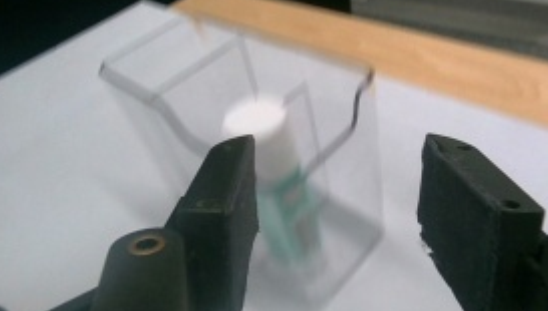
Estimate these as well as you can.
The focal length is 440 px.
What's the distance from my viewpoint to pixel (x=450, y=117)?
Roughly 11.1 in.
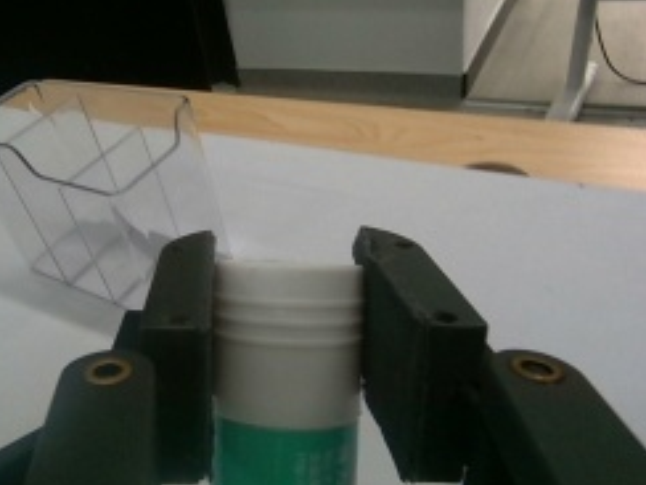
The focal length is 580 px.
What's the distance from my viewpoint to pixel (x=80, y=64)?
Roughly 51.7 in.
